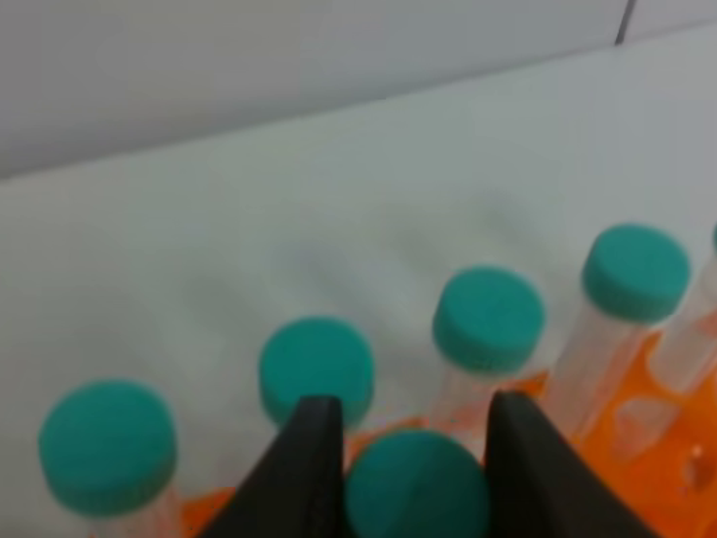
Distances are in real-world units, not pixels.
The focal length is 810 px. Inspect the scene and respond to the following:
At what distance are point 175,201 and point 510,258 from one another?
130 mm

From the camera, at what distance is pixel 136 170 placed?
0.327 metres

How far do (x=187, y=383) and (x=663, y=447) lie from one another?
0.146 m

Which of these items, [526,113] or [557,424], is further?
[526,113]

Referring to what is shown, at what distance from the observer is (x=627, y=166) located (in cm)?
34.8

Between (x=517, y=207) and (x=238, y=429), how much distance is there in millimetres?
144

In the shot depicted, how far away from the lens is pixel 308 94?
35.6 cm

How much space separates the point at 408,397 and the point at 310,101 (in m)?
0.153

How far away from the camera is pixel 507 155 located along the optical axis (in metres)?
0.348

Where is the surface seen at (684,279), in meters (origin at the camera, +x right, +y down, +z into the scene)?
(0.064, 0.002, 0.159)

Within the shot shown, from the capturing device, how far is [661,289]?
15.7cm

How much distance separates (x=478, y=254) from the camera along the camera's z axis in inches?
12.17

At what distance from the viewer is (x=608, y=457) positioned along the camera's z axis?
0.228 meters

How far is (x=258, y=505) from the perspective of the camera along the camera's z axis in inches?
3.56

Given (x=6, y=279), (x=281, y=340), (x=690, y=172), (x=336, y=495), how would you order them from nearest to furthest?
1. (x=336, y=495)
2. (x=281, y=340)
3. (x=6, y=279)
4. (x=690, y=172)

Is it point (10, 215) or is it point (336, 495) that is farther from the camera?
point (10, 215)

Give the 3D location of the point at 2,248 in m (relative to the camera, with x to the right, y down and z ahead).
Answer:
(-0.125, -0.007, 0.296)
